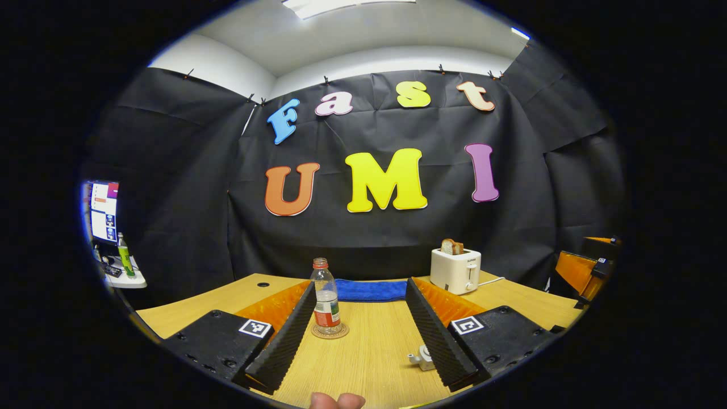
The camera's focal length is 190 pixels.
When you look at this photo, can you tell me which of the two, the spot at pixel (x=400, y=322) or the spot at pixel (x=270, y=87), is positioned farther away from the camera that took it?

the spot at pixel (x=270, y=87)

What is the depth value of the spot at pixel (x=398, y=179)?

75.1 cm

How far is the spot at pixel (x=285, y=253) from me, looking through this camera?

79.3 cm

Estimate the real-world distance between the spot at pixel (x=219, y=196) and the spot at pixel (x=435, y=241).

112.8 cm

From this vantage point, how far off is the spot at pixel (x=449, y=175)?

72.3 cm

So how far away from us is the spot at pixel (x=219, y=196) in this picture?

78.2 cm

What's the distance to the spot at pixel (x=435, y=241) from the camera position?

70.9 cm

